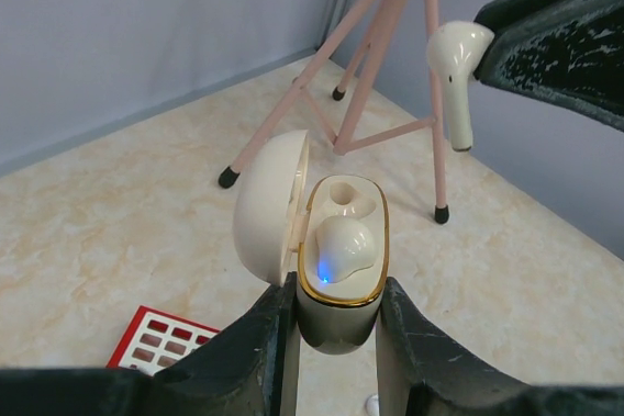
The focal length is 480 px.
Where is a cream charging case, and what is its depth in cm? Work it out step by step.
Location: (281, 227)
Opposite edges: (254, 157), (377, 306)
Apparent size = sqrt((377 - 254)^2 + (306 - 157)^2) = 193 px
Real size ≈ 4.9 cm
Depth = focal length * real size / apparent size = 480 * 4.9 / 193 = 12.2 cm
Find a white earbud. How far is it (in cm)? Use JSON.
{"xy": [459, 41], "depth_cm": 11.3}
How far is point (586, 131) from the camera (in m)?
0.724
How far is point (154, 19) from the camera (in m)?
0.592
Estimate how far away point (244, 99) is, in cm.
72.2
